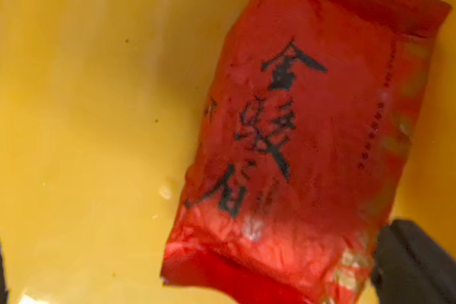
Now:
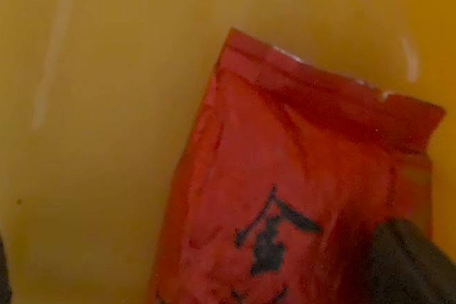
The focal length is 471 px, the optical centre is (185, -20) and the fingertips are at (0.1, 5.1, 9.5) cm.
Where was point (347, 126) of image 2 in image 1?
[360, 7]
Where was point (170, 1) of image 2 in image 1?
out of view
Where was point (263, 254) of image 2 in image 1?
[279, 77]
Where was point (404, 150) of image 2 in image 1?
[412, 34]
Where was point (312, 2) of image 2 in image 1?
out of view
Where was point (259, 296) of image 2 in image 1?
[273, 102]
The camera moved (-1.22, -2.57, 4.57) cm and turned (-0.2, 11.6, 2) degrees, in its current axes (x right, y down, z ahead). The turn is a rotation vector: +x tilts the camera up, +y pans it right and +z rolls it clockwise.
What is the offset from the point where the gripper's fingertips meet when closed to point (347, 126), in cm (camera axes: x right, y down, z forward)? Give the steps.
Match in image 1: (360, 7)
Lens distortion: small
With the camera's turn undone = (360, 7) rotated by (0.2, -11.6, -2) degrees = (259, 0)
Shift in y = 0 - 126 = -126 px
Pixels from centre = 0 - (-20) = 20 px
Depth = (focal length · move down - pixels from centre · move ahead) / shift = (471 · (-2.57) - 20 · 4.57) / (-126) = (-1210.47 - 91.4) / (-126) = -1301.87 / (-126) = 10.3 cm
Right of the camera ≈ 3.5 cm
Down from the camera ≈ 3.0 cm
Offset = (right, down, depth) - fingertips = (3.5, 3.0, 10.3) - (0.1, 5.1, 9.5) = (3.4, -2.1, 0.8) cm
If I closed now, would that point be between the fingertips? no
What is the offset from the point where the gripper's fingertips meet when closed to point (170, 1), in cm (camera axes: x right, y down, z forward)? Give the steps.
Match in image 1: out of view, so can't triangulate
Depth ≈ 11.3 cm
Right of the camera = (x - centre x) · depth / focal length = (170 - 185) · 11.3 / 471 = -0.4 cm
Down from the camera = (y - centre y) · depth / focal length = (1 - (-20)) · 11.3 / 471 = 0.5 cm
Offset = (right, down, depth) - fingertips = (-0.4, 0.5, 11.3) - (0.1, 5.1, 9.5) = (-0.5, -4.6, 1.8) cm
If I closed now, would that point be between the fingertips? no
